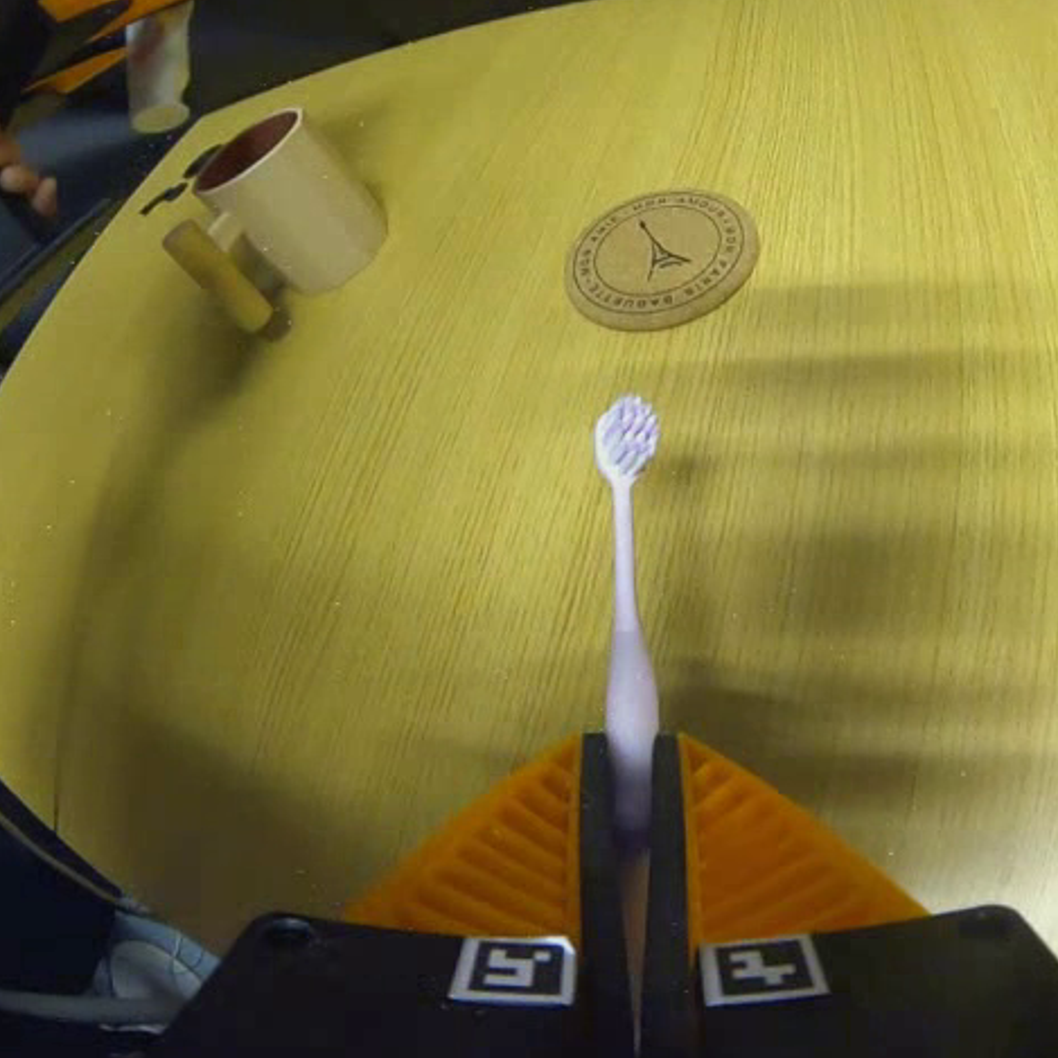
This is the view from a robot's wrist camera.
What's the spatial distance between the cup at (301, 219) and the round brown coaster at (662, 260) in inches?
Answer:
7.6 inches
Determine whether the toothbrush at (632, 422) or the round brown coaster at (662, 260) is closer to the camera.
Answer:
The toothbrush
I'm about to grab the round brown coaster at (662, 260). How wide is it in inches?
Answer:
3.5 inches
Tell me the distance from the viewpoint to the cup at (301, 219). Give it in inches.
Answer:
13.6 inches
